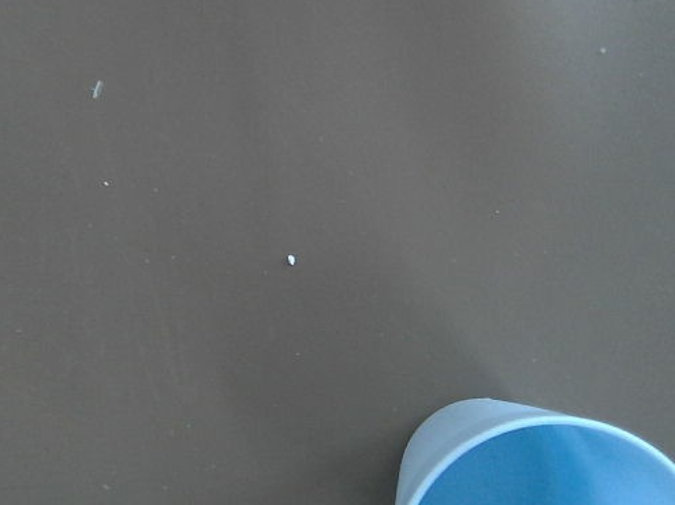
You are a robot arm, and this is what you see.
estimated depth of the spot at 605,120: 23.1 cm
the spot at 111,399 range from camera: 22.5 cm
the spot at 387,300 distance to camera: 22.7 cm
the spot at 563,56 observed depth: 23.2 cm
measured distance the spot at 563,56 to the spot at 521,284: 8.3 cm
depth reading for the spot at 521,284: 22.7 cm
